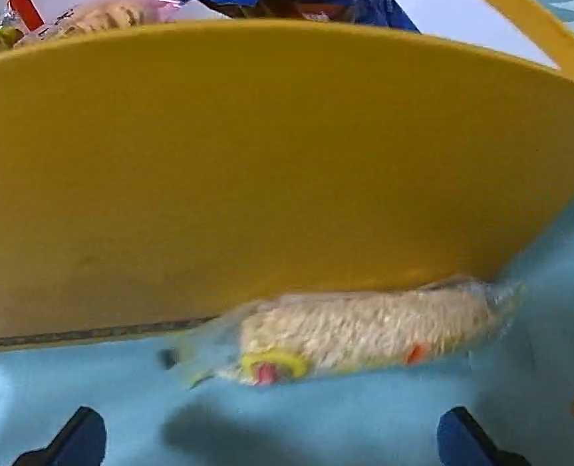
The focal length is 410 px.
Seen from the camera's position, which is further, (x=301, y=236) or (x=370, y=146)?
(x=301, y=236)

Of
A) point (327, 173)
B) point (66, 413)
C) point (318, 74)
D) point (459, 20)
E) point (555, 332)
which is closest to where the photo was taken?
point (318, 74)

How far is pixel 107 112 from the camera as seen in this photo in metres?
0.07

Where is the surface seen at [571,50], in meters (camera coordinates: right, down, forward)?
(0.084, -0.058, 0.092)

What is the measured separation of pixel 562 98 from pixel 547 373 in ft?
0.44

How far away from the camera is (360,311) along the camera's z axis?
128 mm

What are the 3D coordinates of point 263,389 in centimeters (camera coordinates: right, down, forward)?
(-0.8, 5.6, 13.8)

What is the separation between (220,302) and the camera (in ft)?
0.43

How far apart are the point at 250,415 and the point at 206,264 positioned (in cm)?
6.0

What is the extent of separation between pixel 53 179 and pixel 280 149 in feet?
0.15

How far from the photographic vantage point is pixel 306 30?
0.06 meters

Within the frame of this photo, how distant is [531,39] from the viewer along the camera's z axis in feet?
0.35

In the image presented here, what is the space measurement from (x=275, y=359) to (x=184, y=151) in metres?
0.07

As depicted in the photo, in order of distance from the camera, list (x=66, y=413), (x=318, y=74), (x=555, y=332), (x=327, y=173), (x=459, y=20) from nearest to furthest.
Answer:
(x=318, y=74) → (x=327, y=173) → (x=66, y=413) → (x=459, y=20) → (x=555, y=332)

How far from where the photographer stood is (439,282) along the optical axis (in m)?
0.14

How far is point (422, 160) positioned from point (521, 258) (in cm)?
14.0

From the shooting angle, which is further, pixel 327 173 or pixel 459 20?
pixel 459 20

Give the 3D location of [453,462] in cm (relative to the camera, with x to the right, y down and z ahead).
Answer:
(4.7, 6.0, 9.1)

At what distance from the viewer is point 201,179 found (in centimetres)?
8.4

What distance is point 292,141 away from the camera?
0.08m

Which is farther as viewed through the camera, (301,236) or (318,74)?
(301,236)

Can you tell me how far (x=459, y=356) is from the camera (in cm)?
15.4

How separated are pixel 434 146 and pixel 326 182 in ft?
0.09
